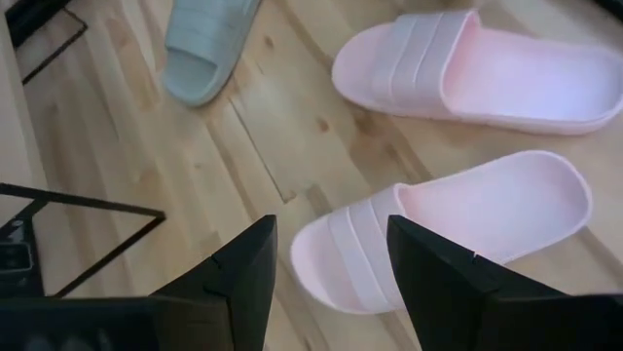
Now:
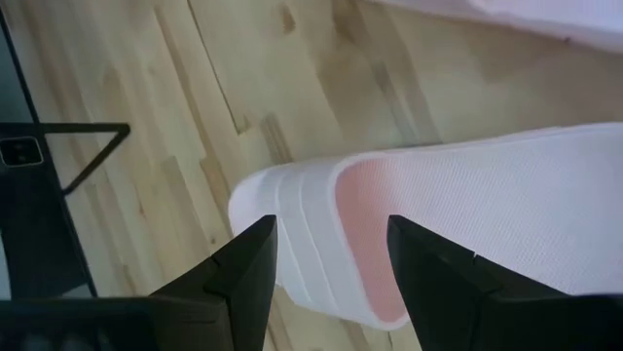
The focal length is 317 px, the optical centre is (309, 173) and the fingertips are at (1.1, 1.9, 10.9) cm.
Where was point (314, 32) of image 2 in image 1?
[344, 131]
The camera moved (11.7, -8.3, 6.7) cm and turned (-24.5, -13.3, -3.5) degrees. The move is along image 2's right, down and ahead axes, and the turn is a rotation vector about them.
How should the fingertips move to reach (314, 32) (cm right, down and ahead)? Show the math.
In image 1: (344, 131)
Lens distortion: small
Without the rotation = (344, 131) rotated by (24.5, 13.3, 3.5) degrees = (445, -29)
Parallax in x = 445 − 314 = 131 px
Pixels from centre = 445 − 309 = 136 px
Depth = (focal length × move right − pixels from centre × move ahead) / parallax = (317 × 11.7 − 136 × 6.7) / 131 = (3708.9 − 911.2) / 131 = 2797.7 / 131 = 21.4 cm
Right of the camera = (x − centre x) × depth / focal length = (314 − 309) × 21.4 / 317 = 0.3 cm
Down from the camera = (y − centre y) × depth / focal length = (32 − 173) × 21.4 / 317 = -9.5 cm
Offset = (right, down, depth) − fingertips = (0.3, -9.5, 21.4) − (1.1, 1.9, 10.9) = (-0.8, -11.4, 10.5) cm
Would the fingertips close on that exact spot? no
